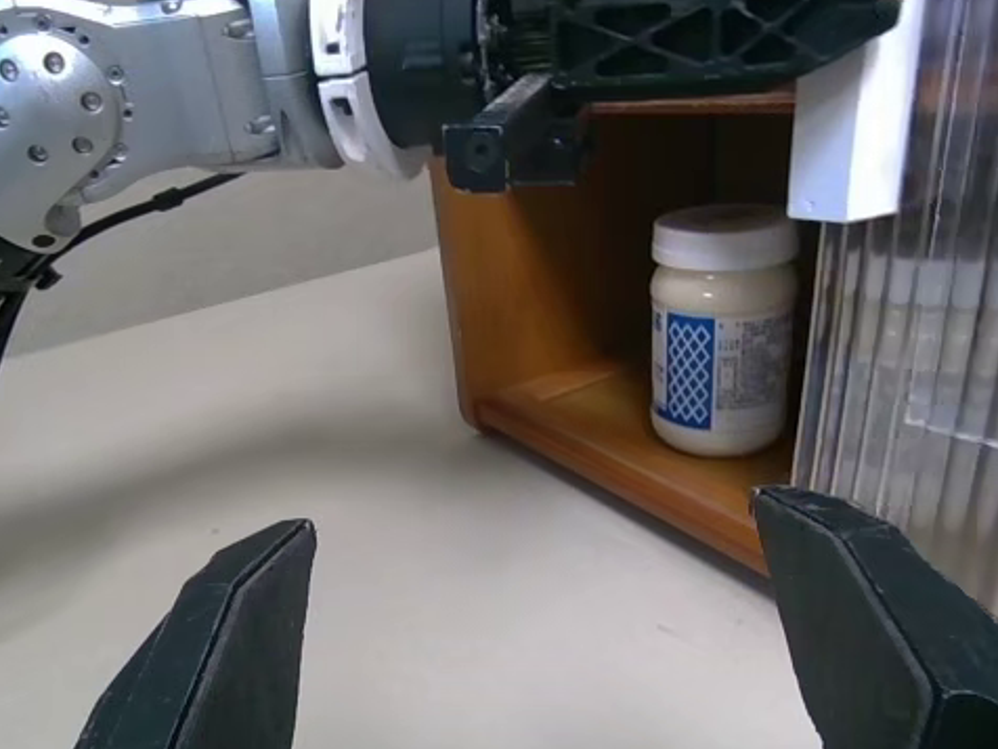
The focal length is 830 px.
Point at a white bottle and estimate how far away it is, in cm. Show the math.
Position in the image: (726, 328)
Endpoints: (716, 457), (726, 205)
Apparent size = √((726 − 716)² + (457 − 205)²) = 252 px
True size ≈ 9.2 cm
Depth = focal length × true size ÷ apparent size = 830 × 9.2 ÷ 252 = 30.3 cm
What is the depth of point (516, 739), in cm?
21.4
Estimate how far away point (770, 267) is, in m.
0.28
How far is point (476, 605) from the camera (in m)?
0.27
